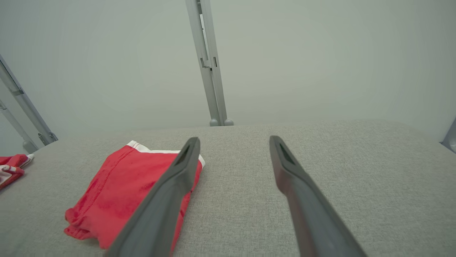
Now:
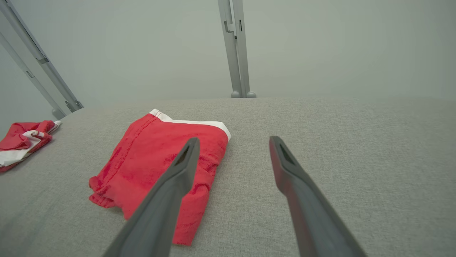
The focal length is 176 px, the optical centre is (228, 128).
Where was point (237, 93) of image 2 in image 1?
[215, 121]
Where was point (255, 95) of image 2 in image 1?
[232, 123]
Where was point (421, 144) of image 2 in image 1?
[368, 161]
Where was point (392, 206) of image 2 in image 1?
[343, 216]
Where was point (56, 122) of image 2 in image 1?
[29, 156]
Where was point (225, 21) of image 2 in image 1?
[201, 58]
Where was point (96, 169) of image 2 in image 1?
[71, 202]
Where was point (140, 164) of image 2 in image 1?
[116, 194]
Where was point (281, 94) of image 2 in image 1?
[255, 121]
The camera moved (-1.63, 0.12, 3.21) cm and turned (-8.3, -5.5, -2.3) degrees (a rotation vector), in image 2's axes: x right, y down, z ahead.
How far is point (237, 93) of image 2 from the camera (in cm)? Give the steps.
Match in image 1: (215, 121)
Lens distortion: small
Without the rotation = (215, 121) rotated by (8.3, 5.5, 2.3) degrees = (233, 95)
Parallax in x = 233 − 237 = -4 px, too small to triangulate
Depth by eye ≈ 75.0 cm
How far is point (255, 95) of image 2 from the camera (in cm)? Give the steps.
Match in image 1: (232, 123)
Lens distortion: small
Without the rotation = (232, 123) rotated by (8.3, 5.5, 2.3) degrees = (250, 98)
Parallax in x = 250 − 255 = -5 px, too small to triangulate
Depth by eye ≈ 72.5 cm
